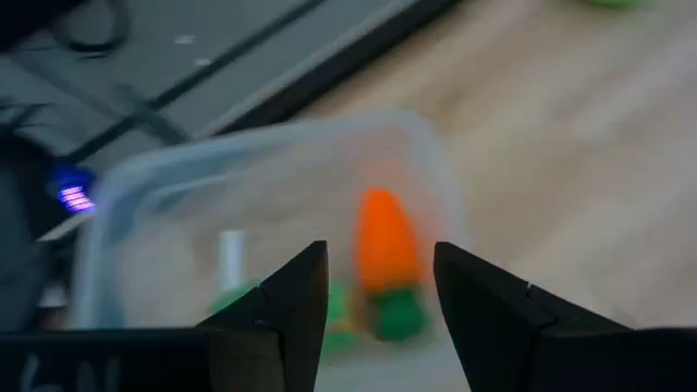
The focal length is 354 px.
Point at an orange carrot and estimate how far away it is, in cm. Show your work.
Pixel: (387, 240)
Edges: (388, 190), (388, 341)
Size in the image = 341 − 190 = 151 px
Real size ≈ 8.6 cm
Depth = focal length × real size / size in the image = 354 × 8.6 / 151 = 20.2 cm
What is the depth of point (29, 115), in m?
0.572
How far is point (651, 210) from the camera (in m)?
0.221
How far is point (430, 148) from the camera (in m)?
0.256
